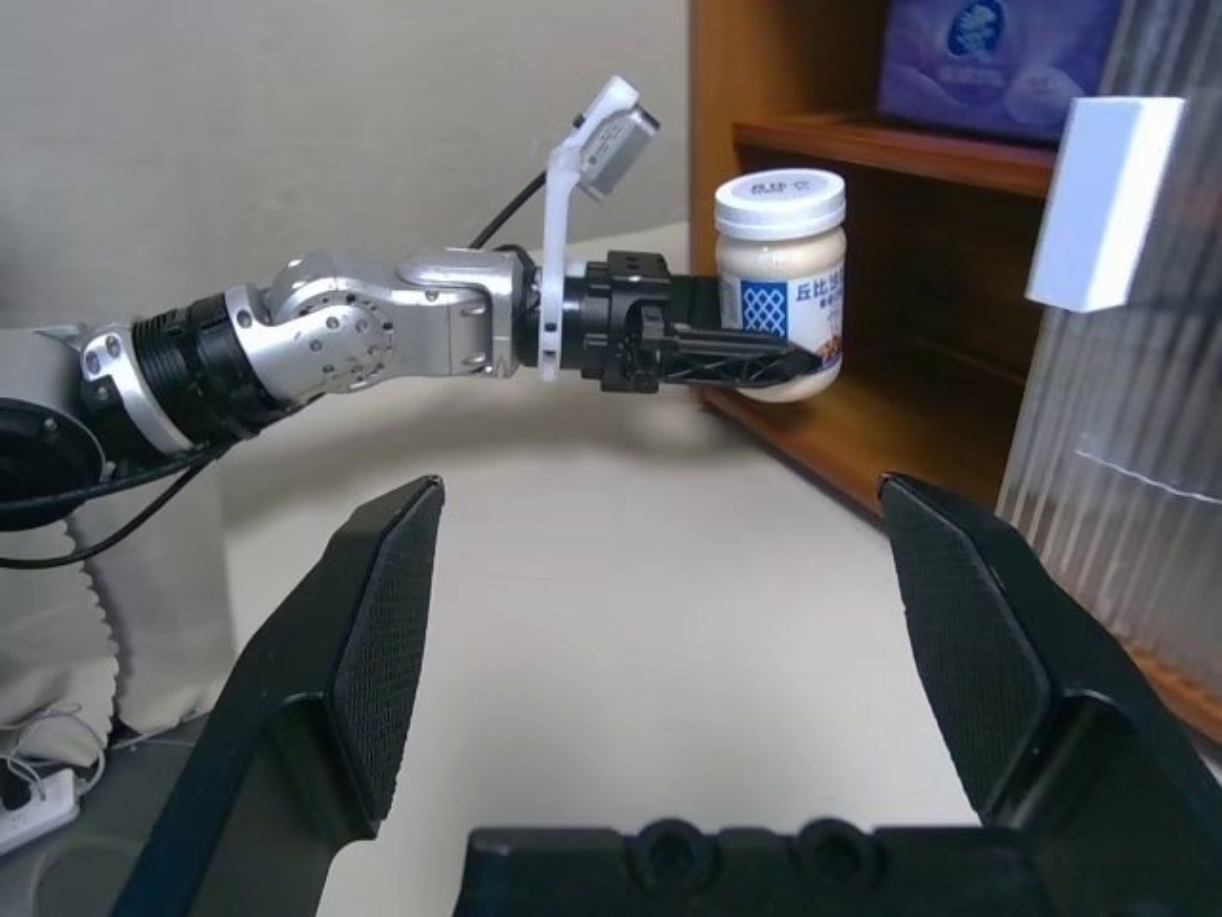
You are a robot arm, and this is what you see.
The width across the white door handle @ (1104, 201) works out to 2.8 centimeters.
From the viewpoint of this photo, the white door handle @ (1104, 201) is 20.0 centimeters away.
